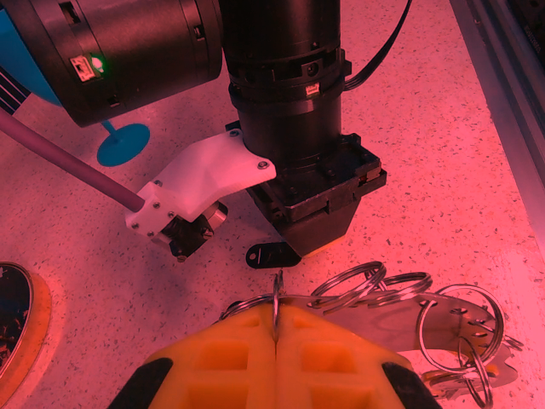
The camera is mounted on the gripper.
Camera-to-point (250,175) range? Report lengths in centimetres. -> Its depth is about 16.8 centimeters.
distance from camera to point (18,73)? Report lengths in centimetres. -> About 30.4 centimeters from the camera.
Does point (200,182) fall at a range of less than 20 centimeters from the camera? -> yes
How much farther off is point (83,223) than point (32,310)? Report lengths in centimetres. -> Around 7.6 centimeters deeper.
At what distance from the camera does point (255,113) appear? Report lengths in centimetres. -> Depth: 15.8 centimeters.
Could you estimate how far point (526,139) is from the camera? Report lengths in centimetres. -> Somewhere near 27.6 centimeters.
